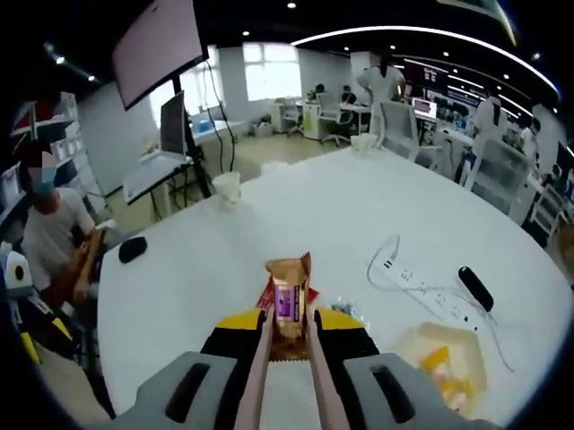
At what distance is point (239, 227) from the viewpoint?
0.43 metres

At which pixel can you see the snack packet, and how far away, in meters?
(287, 300), 0.124 meters

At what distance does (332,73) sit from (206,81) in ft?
12.05

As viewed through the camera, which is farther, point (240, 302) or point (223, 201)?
point (223, 201)

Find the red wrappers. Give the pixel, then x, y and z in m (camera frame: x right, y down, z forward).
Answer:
[266,291], at (-0.036, 0.109, 0.282)

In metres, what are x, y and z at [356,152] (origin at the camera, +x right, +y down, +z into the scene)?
(0.281, -0.293, 0.731)

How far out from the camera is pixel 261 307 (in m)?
0.26

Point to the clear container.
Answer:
[441, 367]

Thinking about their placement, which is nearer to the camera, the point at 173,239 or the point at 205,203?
the point at 173,239

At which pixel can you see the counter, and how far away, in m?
(297, 224), 0.424 m

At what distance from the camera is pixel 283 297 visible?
125 mm

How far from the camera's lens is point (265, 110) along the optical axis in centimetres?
427.5

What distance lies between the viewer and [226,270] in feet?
1.11

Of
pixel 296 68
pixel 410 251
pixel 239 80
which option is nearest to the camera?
pixel 410 251

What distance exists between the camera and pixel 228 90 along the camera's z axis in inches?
139.59

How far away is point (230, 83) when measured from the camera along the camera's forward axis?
137.31 inches

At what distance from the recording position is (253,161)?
293.1 centimetres

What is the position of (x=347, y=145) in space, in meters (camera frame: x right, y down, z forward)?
(1.065, -1.414, 3.204)

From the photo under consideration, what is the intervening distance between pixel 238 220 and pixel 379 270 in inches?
13.19

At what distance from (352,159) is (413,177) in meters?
0.25

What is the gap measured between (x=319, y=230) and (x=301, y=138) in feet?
12.65
